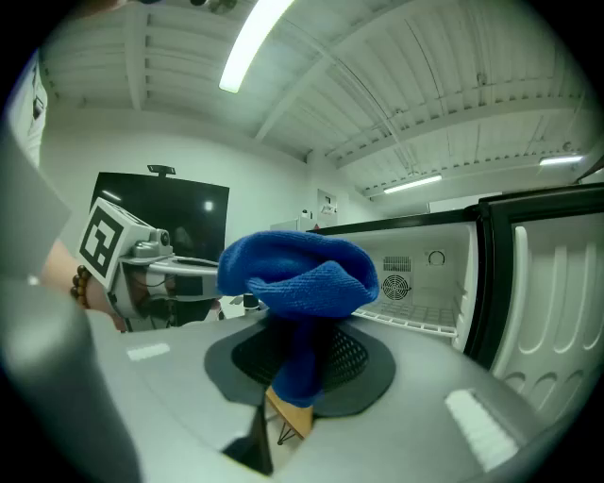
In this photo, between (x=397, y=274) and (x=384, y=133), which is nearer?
(x=397, y=274)

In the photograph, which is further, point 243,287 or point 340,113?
point 340,113

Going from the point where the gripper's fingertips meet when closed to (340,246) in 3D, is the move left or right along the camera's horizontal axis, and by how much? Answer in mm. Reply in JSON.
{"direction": "right", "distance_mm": 29}

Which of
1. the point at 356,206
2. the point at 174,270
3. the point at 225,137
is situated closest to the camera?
the point at 174,270

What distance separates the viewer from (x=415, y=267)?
360 millimetres

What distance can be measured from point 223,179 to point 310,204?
1.280 metres

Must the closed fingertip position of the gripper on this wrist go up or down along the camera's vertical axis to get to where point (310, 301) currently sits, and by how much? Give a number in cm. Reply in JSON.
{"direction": "up", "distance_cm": 2.1}

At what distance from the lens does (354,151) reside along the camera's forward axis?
7.355 feet

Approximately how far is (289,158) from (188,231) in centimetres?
188.2

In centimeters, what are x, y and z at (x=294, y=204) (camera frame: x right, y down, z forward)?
(-14.1, -53.0, 214.1)

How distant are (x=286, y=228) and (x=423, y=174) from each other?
10.593ft

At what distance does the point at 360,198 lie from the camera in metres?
3.595

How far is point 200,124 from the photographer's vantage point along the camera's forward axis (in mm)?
1328

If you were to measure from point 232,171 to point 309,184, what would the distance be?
3.874 ft

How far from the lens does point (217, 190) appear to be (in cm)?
113.2

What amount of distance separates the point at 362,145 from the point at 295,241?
8.957 feet

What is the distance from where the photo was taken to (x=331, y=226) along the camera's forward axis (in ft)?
1.194

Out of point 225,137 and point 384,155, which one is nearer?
point 225,137

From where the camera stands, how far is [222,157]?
60.06 inches

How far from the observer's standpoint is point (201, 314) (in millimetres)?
137

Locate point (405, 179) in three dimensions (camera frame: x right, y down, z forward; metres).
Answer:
(2.433, -1.424, 2.867)

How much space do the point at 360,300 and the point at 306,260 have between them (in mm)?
38

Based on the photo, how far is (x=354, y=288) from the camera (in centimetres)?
7.2

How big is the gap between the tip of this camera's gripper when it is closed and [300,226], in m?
1.314

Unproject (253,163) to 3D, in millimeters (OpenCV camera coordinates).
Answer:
(-704, -1044, 1785)

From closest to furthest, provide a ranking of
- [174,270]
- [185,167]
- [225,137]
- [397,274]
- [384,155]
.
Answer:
[174,270] → [397,274] → [185,167] → [225,137] → [384,155]

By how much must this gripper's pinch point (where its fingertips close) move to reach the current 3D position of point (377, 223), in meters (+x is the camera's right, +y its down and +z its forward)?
(0.158, -0.085, 0.165)
